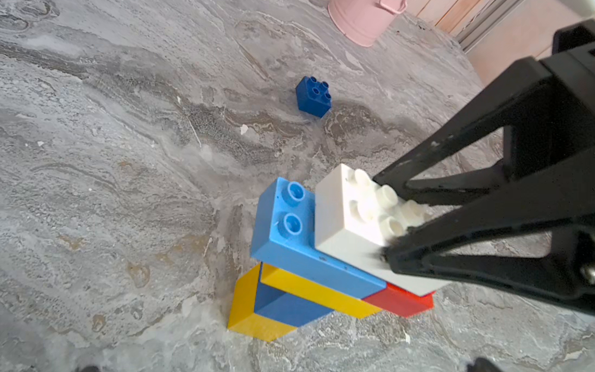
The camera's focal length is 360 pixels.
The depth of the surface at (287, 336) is 25.8 cm.
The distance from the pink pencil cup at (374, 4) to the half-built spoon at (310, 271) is 43.7 cm.
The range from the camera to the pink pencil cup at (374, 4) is 49.0 cm.
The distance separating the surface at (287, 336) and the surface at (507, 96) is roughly 19.6 cm.
